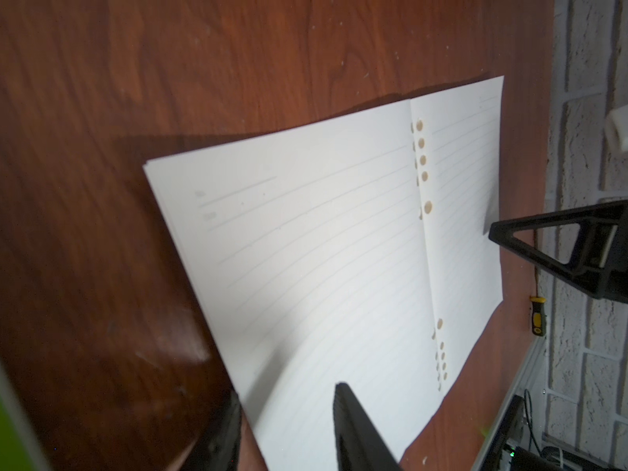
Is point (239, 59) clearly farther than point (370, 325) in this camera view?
No

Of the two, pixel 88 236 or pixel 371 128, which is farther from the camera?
pixel 371 128

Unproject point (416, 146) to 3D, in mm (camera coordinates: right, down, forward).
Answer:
(61, -50, 165)

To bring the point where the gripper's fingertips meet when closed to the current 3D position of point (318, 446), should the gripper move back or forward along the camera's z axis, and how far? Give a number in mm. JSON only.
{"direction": "forward", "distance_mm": 33}

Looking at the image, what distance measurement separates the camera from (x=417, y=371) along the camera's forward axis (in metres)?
0.19

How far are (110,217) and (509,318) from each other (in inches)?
16.78

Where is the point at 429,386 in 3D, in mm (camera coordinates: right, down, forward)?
(87, 108, 207)

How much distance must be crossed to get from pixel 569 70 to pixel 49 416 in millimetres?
654

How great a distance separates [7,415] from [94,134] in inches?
2.57

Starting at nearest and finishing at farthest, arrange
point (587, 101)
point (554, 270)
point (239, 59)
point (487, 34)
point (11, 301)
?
point (11, 301) → point (239, 59) → point (554, 270) → point (487, 34) → point (587, 101)

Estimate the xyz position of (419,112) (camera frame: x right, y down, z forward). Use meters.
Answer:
(0.063, -0.069, 0.166)

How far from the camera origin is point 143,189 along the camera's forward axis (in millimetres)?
71

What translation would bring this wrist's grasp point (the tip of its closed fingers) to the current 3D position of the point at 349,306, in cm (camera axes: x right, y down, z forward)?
(2.5, -1.9, 4.0)

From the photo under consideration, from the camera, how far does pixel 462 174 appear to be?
0.702ft

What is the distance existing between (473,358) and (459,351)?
43 mm

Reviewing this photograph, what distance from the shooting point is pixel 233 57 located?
0.285 feet

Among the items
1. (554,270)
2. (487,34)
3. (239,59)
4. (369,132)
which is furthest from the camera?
(487,34)

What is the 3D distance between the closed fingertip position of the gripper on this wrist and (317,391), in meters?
0.04

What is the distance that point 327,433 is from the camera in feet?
0.43

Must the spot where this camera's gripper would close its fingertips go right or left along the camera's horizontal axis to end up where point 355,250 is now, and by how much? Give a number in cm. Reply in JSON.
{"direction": "right", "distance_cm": 2.8}

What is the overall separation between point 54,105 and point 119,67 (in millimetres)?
18

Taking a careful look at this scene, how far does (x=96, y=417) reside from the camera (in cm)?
6.7

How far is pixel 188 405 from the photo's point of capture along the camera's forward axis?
0.276ft

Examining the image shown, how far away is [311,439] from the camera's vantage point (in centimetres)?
12.3

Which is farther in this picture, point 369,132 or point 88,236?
point 369,132

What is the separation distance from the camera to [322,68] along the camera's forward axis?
0.372 feet

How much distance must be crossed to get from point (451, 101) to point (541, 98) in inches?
10.96
